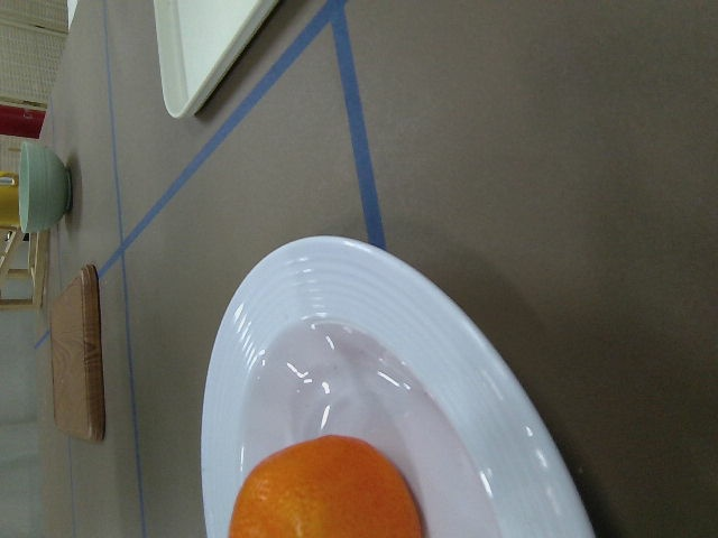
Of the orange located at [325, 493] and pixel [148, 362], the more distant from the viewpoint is pixel [148, 362].
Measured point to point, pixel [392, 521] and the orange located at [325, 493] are 2.4 centimeters apart.
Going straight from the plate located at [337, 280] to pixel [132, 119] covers 41.8 centimeters.
